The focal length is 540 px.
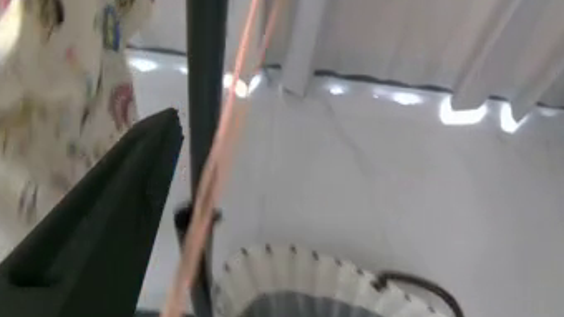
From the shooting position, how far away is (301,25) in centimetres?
126.5

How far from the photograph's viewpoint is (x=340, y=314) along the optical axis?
0.938 metres

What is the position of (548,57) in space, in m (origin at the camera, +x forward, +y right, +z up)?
(1.351, 0.711, 0.270)

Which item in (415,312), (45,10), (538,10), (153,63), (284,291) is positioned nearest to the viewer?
(45,10)

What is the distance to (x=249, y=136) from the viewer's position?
4.526 feet

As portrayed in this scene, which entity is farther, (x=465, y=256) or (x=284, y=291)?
(x=465, y=256)

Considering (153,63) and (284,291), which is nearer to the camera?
(284,291)

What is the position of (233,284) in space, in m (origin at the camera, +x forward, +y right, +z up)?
(0.822, -0.069, -0.187)

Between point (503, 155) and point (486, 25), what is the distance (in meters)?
0.380

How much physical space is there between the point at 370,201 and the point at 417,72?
40.9 centimetres

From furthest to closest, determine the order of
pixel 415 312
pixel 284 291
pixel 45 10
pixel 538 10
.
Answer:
pixel 538 10, pixel 284 291, pixel 415 312, pixel 45 10

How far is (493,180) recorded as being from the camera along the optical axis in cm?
141.8

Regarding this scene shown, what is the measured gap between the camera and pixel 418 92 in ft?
4.951

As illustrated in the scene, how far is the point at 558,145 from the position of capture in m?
1.502

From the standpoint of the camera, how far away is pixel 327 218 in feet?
4.294

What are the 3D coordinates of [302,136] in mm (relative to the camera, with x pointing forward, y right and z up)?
(1398, 59, 57)

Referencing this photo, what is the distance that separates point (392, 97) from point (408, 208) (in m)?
0.332

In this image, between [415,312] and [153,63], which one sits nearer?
[415,312]

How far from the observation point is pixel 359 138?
1.418 metres

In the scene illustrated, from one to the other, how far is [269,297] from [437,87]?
88.4 centimetres

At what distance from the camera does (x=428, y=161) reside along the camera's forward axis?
1.416 meters

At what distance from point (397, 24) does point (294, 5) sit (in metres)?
0.274

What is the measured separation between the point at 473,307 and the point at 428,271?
0.134 meters
